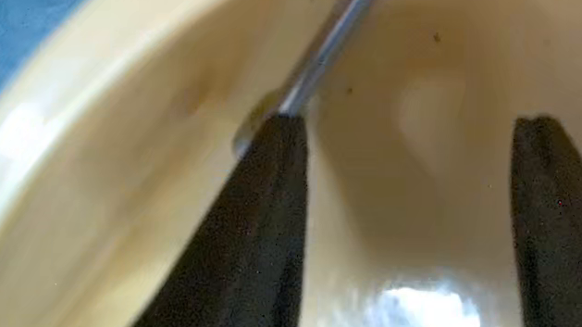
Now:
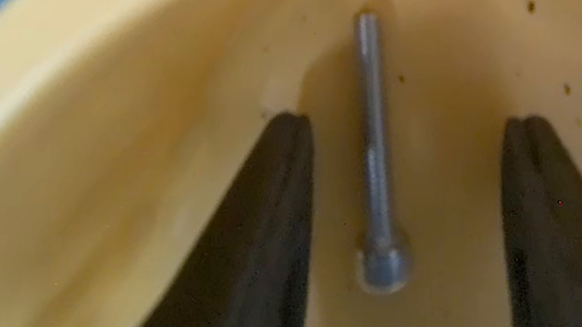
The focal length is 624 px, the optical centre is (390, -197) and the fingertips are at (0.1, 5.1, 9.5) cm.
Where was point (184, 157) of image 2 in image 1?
[233, 85]
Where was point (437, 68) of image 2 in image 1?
[469, 34]
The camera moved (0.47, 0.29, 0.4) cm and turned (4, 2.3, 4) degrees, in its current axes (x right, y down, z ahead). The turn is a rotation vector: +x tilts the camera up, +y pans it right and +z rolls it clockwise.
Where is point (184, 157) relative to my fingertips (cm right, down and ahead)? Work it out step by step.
Same point in image 1: (233, 85)
Lens distortion: small
With the camera's turn undone = (233, 85) rotated by (-4, -2.3, -4) degrees = (223, 154)
Parallax in x = 223 - 184 = 39 px
Pixels from centre = 223 - 390 = -167 px
Depth = (focal length × move right - pixels from centre × move ahead) / parallax = (624 × 0.47 - (-167) × 0.4) / 39 = (293.28 - (-66.8)) / 39 = 360.08 / 39 = 9.2 cm
Right of the camera ≈ -3.1 cm
Down from the camera ≈ 4.9 cm
Offset = (right, down, depth) - fingertips = (-3.1, 4.9, 9.2) - (0.1, 5.1, 9.5) = (-3.2, -0.2, -0.3) cm
Between the fingers? maybe
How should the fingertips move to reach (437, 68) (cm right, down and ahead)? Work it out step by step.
Same point in image 1: (469, 34)
Lens distortion: small
With the camera's turn undone = (469, 34) rotated by (-4, -2.3, -4) degrees = (463, 78)
Parallax in x = 463 - 437 = 26 px
Pixels from centre = 463 - 390 = 73 px
Depth = (focal length × move right - pixels from centre × move ahead) / parallax = (624 × 0.47 - 73 × 0.4) / 26 = (293.28 - 29.2) / 26 = 264.08 / 26 = 10.2 cm
Right of the camera ≈ 0.8 cm
Down from the camera ≈ 4.0 cm
Offset = (right, down, depth) - fingertips = (0.8, 4.0, 10.2) - (0.1, 5.1, 9.5) = (0.7, -1.1, 0.7) cm
Between the fingers? maybe
